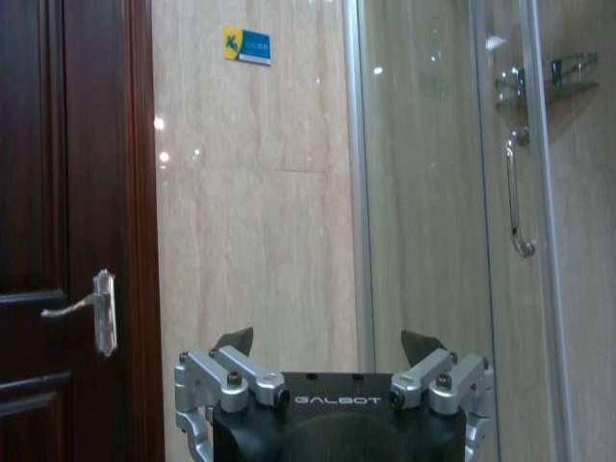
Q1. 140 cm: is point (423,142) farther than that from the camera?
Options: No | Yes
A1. No

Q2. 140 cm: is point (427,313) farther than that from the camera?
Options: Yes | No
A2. No

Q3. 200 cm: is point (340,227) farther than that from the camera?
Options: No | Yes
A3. No

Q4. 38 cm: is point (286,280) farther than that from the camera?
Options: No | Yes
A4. Yes

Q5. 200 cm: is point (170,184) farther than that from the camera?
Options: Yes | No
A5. No

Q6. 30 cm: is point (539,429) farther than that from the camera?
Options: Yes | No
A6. Yes

